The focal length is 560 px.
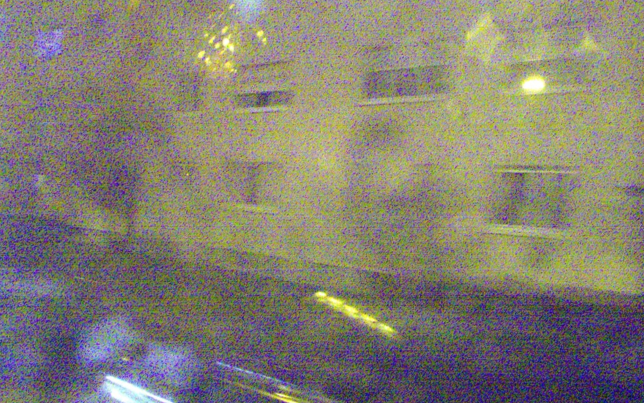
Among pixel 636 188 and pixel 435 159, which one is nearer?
pixel 636 188

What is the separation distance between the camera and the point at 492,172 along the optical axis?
37.7 ft

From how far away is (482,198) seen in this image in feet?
37.8

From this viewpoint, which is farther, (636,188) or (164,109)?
(164,109)

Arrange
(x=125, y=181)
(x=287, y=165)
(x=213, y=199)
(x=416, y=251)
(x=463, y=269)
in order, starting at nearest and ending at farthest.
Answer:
(x=463, y=269)
(x=416, y=251)
(x=125, y=181)
(x=287, y=165)
(x=213, y=199)

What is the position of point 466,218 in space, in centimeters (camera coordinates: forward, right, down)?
(1168, 310, 33)

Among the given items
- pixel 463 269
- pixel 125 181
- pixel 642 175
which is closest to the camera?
pixel 642 175

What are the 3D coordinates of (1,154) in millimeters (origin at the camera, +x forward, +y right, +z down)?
(27048, -14054, -1880)

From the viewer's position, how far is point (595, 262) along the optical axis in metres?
9.77

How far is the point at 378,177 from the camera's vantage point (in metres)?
13.6

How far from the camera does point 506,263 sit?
430 inches

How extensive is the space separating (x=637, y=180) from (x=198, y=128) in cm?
1320

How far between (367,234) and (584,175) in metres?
5.23

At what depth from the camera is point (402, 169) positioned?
1317 centimetres

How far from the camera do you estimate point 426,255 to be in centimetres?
1194

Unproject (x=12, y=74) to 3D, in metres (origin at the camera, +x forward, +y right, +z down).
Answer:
(27.39, -13.58, -5.28)

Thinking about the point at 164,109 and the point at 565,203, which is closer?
the point at 565,203

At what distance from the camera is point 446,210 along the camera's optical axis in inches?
465

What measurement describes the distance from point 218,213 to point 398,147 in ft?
21.8

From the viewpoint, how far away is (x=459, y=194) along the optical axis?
11602 mm

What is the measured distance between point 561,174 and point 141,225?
47.5ft

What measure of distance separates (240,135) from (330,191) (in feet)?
13.3

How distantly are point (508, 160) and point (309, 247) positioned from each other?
5.72 meters
